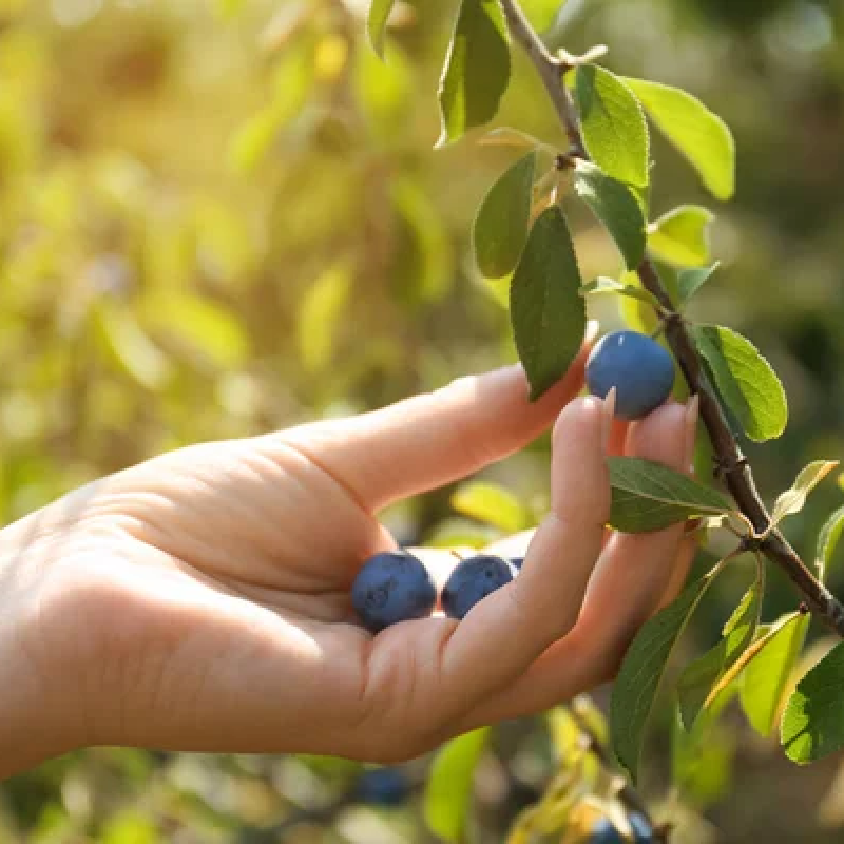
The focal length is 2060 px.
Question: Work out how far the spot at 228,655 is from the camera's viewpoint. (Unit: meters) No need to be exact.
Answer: Approximately 0.49 meters.

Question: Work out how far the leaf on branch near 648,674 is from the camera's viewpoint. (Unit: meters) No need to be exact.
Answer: Approximately 0.47 meters.

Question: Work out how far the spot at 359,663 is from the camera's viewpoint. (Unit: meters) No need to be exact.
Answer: Approximately 0.50 meters.

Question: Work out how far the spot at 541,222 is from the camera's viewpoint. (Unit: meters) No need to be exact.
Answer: Approximately 0.49 meters.

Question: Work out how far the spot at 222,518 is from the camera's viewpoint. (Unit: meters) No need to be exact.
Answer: Approximately 0.54 meters.

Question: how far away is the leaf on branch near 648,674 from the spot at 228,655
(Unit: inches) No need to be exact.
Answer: Roughly 4 inches.

